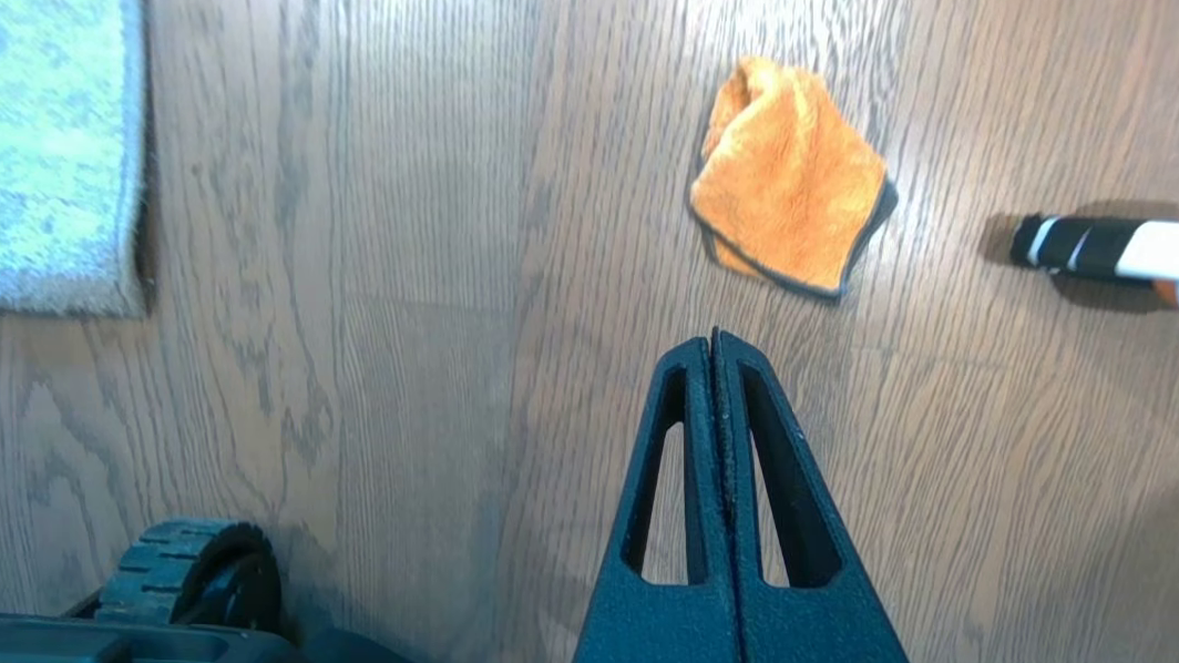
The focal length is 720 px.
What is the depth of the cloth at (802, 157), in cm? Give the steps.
True size ≈ 12.6 cm
Endpoints: (768, 277), (824, 85)
Size in the image = √((824 − 768)² + (277 − 85)²) = 200 px
Distance from the camera = focal length × true size / size in the image = 720 × 12.6 / 200 = 45.4 cm
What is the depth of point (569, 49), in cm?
48.5
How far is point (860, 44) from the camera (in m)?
0.480
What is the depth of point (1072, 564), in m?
0.561
